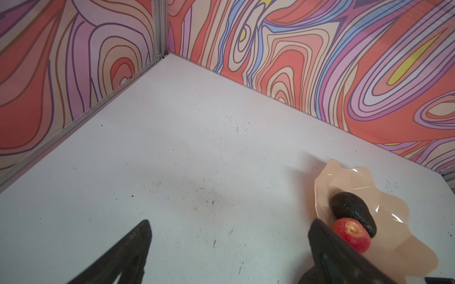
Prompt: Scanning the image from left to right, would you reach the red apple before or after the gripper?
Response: after

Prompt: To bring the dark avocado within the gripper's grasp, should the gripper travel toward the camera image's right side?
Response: yes

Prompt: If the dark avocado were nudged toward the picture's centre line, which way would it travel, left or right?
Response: left

